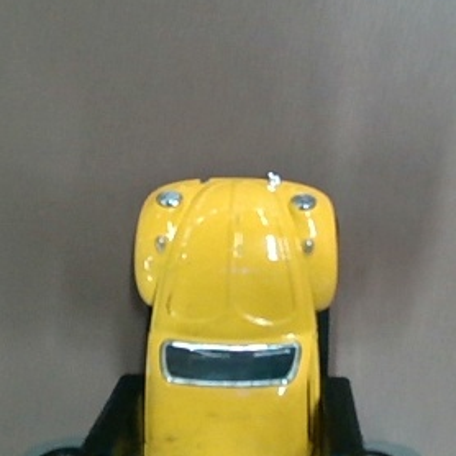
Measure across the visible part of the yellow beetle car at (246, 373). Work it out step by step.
Actual span ≈ 3.7 cm
Opposite edges: (146, 373), (320, 373)
Span in pixels = 320 - 146 = 174 px
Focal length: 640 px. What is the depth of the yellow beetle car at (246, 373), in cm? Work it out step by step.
Depth = focal length * actual span / span in pixels = 640 * 3.7 / 174 = 13.6 cm
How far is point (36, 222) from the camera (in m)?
0.157
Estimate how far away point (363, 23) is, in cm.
15.6
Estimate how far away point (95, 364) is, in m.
0.161
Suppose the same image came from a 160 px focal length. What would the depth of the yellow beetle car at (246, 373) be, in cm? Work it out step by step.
Depth = focal length * actual span / span in pixels = 160 * 3.7 / 174 = 3.4 cm
